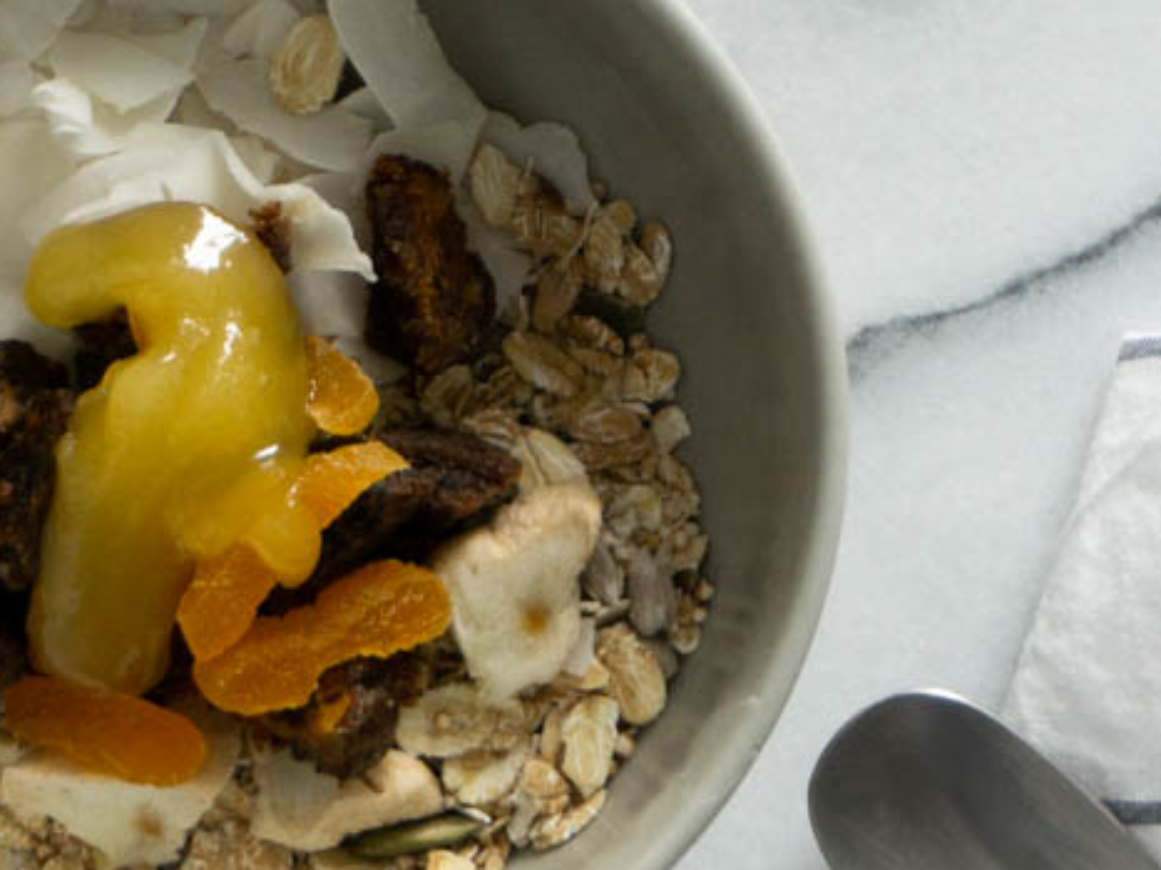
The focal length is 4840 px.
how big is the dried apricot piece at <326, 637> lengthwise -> About 2.4 cm
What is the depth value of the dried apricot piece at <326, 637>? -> About 45.2 cm
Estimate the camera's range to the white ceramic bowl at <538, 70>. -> About 46.7 cm
